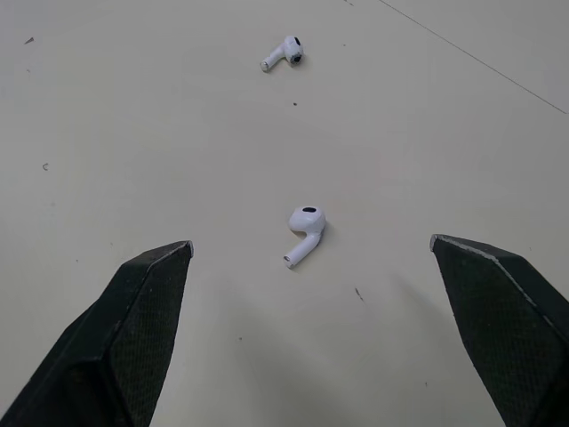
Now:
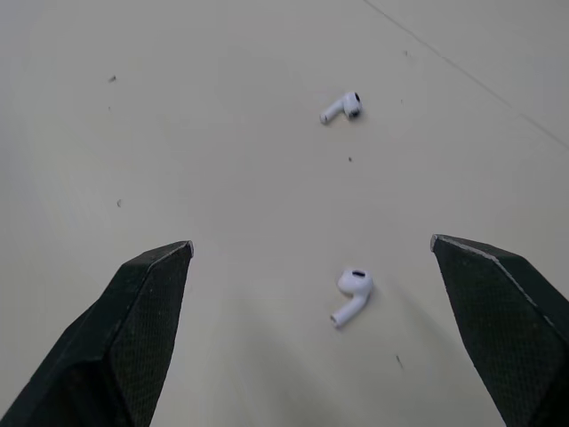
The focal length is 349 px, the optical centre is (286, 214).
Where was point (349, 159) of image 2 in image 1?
[294, 104]
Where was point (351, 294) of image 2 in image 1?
[304, 232]
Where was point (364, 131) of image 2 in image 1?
[307, 75]
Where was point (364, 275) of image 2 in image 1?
[314, 210]
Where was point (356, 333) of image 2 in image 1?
[312, 270]
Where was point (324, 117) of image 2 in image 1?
[265, 65]
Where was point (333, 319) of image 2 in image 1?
[287, 259]
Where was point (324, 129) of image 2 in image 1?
[266, 76]
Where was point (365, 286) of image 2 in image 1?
[317, 222]
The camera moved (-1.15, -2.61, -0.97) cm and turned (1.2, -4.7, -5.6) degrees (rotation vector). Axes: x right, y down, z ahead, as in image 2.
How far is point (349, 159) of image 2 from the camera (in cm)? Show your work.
In image 1: (294, 104)
Lens distortion: small
Corrected for the turn = (294, 104) rotated by (-1.2, 4.7, 5.6) degrees = (333, 114)
Disparity in y = 114 - 159 = -45 px
Pixels from centre = 114 - 214 = -100 px
Depth = (focal length * move down - pixels from centre * move ahead) / disparity = (349 * (-2.61) - (-100) * (-0.97)) / (-45) = (-910.89 - 97) / (-45) = -1007.89 / (-45) = 22.4 cm
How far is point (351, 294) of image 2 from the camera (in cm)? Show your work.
In image 1: (304, 232)
Lens distortion: small
Corrected for the turn = (304, 232) rotated by (-1.2, 4.7, 5.6) degrees = (331, 243)
Disparity in y = 243 - 294 = -51 px
Pixels from centre = 243 - 214 = 29 px
Depth = (focal length * move down - pixels from centre * move ahead) / disparity = (349 * (-2.61) - 29 * (-0.97)) / (-51) = (-910.89 - (-28.13)) / (-51) = -882.76 / (-51) = 17.3 cm
